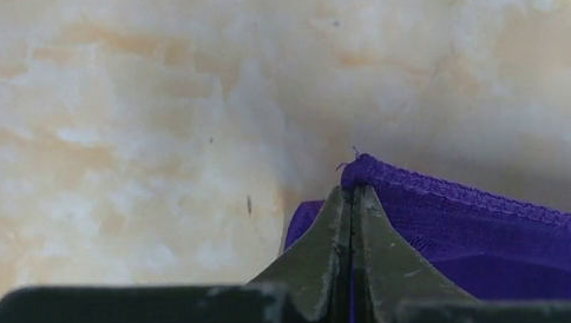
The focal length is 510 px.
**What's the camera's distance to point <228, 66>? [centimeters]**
22.8 centimeters

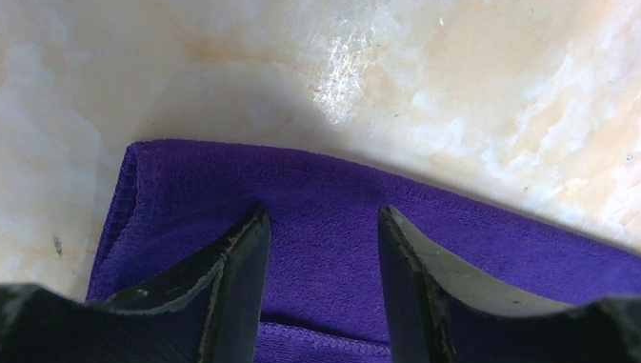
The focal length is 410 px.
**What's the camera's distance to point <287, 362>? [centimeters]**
19.2 centimeters

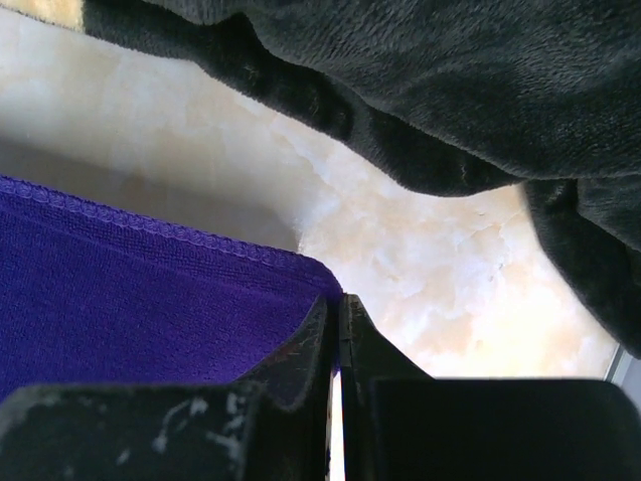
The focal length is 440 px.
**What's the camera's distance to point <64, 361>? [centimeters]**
18.2 centimeters

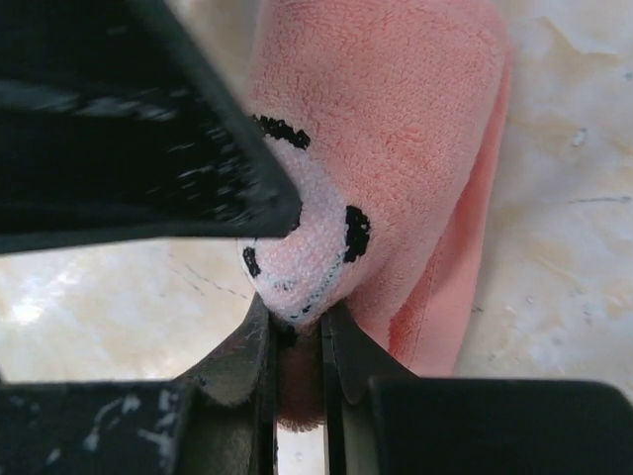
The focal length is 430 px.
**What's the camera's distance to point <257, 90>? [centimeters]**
10.7 centimeters

